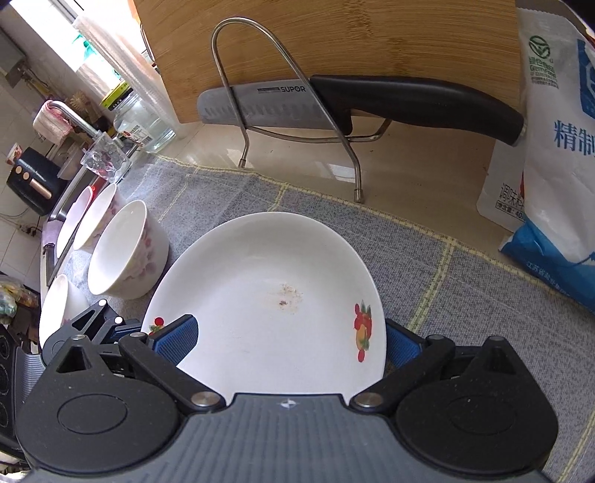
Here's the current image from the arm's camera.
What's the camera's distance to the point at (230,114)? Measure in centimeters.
I'd say 21.7 centimeters.
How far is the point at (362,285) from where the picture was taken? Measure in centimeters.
It's about 13.4 centimeters away.
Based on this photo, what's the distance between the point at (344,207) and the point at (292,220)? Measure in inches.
Looks like 2.1 inches.
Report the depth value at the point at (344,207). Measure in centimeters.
20.0 centimeters, roughly.
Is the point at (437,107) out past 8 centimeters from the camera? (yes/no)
Yes.
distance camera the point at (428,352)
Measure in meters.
Roughly 0.077 meters from the viewpoint.
